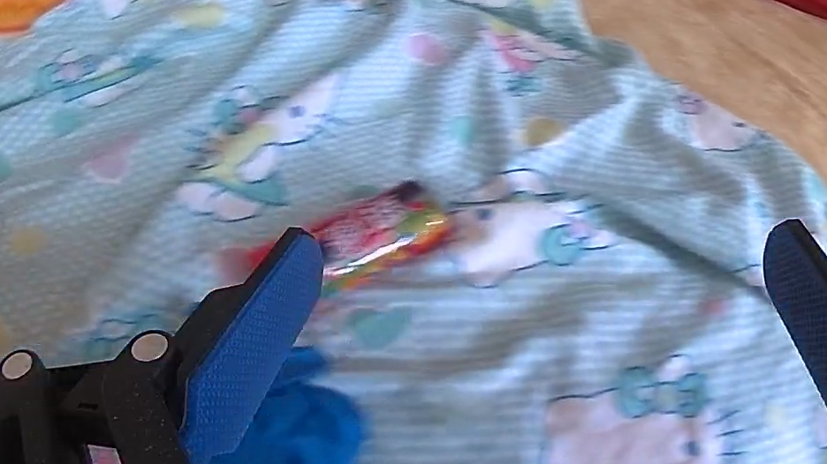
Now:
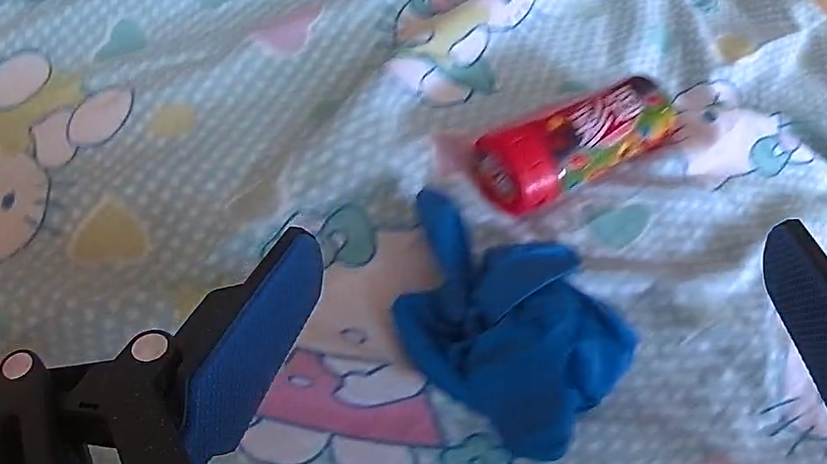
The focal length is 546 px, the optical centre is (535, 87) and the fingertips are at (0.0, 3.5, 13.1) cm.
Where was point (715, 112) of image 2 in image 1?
[492, 209]
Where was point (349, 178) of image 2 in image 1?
[143, 292]
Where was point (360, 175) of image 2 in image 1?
[152, 290]
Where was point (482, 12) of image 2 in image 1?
[271, 130]
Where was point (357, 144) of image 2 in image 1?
[147, 263]
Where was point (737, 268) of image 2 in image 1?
[500, 366]
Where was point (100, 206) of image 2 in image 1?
out of view
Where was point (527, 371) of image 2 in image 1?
[255, 459]
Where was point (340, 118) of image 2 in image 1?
[137, 241]
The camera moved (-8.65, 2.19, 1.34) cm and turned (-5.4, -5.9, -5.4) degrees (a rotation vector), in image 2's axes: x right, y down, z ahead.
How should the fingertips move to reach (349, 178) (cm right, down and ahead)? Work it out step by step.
In image 1: (143, 292)
Lens distortion: too large to triangulate
Depth by eye ≈ 18.1 cm
Right of the camera ≈ -6.5 cm
Down from the camera ≈ 3.2 cm
From the fingertips = (right, down, depth) - fingertips = (-6.5, 3.2, 18.1) - (0.0, 3.5, 13.1) = (-6.5, -0.3, 5.0) cm
Between the fingers? no
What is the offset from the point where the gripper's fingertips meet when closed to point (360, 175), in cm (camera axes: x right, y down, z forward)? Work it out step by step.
In image 1: (152, 290)
Lens distortion: too large to triangulate
Depth by eye ≈ 18.3 cm
Right of the camera ≈ -6.2 cm
Down from the camera ≈ 3.1 cm
From the fingertips = (right, down, depth) - fingertips = (-6.2, 3.1, 18.3) - (0.0, 3.5, 13.1) = (-6.2, -0.4, 5.2) cm
Between the fingers? no
